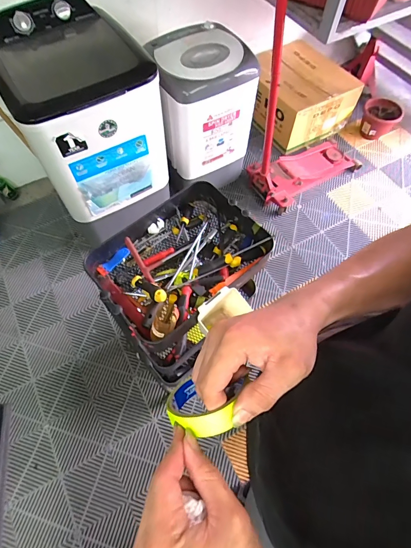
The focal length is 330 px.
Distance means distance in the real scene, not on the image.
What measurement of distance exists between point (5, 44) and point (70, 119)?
0.438 m

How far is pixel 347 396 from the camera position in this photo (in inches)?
10.75

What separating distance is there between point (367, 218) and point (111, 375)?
59.48 inches

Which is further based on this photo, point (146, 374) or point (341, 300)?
point (146, 374)

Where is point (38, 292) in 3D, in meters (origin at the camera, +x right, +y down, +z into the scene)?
(-0.823, 0.087, 1.571)

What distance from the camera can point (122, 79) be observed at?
98.6cm

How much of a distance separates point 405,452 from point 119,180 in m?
1.286

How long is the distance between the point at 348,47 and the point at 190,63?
130.3cm

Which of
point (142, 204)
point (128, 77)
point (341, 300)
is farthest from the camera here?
point (142, 204)

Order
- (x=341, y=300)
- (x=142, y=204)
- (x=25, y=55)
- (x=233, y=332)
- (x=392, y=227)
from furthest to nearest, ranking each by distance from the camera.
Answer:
(x=392, y=227) → (x=142, y=204) → (x=25, y=55) → (x=341, y=300) → (x=233, y=332)

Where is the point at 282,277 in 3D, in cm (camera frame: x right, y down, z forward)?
(38.5, 1.5, 166.7)

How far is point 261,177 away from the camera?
172.4 centimetres

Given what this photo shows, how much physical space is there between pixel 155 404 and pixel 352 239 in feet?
4.213

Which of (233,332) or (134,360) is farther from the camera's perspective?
(134,360)

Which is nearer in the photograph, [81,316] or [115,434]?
[115,434]

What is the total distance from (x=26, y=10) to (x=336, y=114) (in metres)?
1.605

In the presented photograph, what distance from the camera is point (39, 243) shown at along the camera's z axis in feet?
5.621

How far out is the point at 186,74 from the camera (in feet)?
4.172

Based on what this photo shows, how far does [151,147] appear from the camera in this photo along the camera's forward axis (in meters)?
1.278

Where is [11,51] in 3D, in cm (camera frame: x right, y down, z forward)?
(-70.0, -80.3, 111.6)

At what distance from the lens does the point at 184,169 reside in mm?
1603

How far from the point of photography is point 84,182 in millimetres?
1217

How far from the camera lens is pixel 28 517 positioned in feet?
3.881
